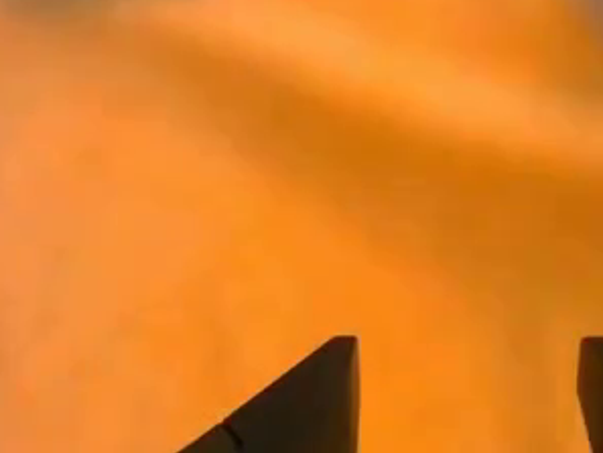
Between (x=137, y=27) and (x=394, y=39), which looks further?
(x=137, y=27)

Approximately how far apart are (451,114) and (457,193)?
25 mm

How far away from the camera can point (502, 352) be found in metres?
0.178

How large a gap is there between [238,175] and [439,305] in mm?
80

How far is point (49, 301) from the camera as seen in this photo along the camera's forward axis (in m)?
0.247

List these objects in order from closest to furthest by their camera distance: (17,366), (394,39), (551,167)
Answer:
(551,167) → (394,39) → (17,366)

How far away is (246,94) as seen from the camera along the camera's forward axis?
0.749 feet

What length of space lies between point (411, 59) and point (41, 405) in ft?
0.557

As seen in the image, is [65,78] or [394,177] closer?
[394,177]

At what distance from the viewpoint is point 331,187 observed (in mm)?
209

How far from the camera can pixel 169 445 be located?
21.7cm

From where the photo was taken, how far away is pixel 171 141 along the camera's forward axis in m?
0.238

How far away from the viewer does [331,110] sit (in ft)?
0.702

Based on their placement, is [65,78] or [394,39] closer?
[394,39]

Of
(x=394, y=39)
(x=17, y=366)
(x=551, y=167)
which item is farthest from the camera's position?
(x=17, y=366)

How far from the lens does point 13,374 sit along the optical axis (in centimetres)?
24.8

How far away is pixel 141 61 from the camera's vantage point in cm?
24.9

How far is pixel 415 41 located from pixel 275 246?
7.8 centimetres

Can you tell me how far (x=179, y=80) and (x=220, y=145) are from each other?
0.030 metres

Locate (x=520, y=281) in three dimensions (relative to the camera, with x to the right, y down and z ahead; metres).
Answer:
(0.062, 0.015, 0.179)

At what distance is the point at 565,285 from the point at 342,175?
0.076 metres

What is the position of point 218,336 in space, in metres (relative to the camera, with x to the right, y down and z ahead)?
(-0.025, 0.035, 0.217)

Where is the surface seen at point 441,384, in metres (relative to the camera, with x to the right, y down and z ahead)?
(0.040, 0.045, 0.184)
